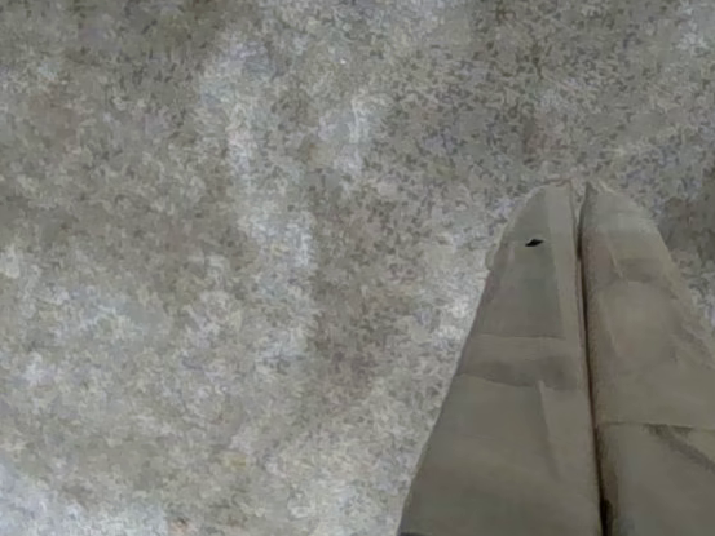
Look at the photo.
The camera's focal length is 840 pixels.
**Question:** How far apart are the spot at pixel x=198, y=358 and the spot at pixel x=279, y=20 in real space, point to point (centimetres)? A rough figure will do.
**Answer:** Approx. 20 centimeters

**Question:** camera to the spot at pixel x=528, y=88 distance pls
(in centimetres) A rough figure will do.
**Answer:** Approx. 42 centimeters

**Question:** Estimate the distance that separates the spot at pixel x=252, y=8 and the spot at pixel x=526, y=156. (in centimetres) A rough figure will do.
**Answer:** Approx. 16 centimeters

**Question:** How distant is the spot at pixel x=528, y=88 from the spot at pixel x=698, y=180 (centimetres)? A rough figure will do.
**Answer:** Approx. 10 centimeters

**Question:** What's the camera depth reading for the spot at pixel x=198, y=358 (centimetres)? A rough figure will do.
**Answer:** Approx. 52 centimeters

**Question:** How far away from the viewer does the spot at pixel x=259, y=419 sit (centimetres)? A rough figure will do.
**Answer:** Approx. 53 centimeters

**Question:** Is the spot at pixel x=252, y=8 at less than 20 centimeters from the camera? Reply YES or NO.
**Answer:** NO

